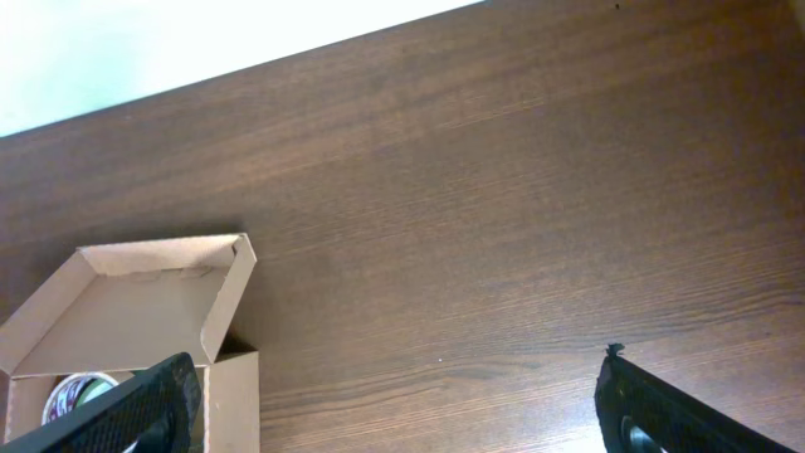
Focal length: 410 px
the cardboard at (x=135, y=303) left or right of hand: left
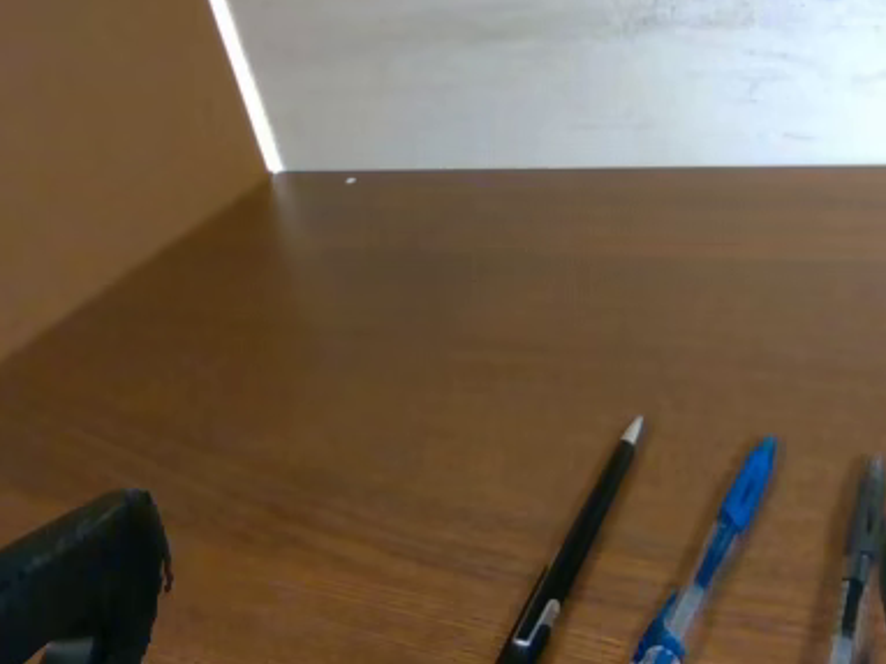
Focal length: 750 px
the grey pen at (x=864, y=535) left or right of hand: right
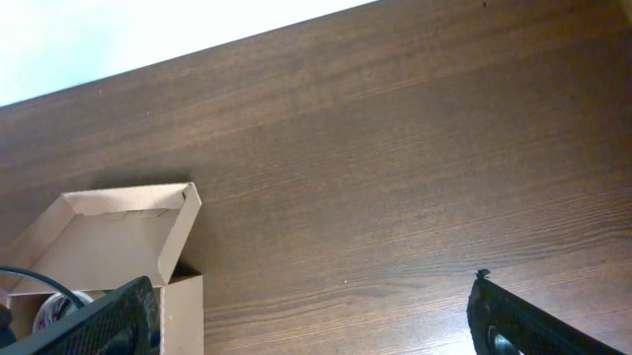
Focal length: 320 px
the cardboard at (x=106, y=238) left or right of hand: left
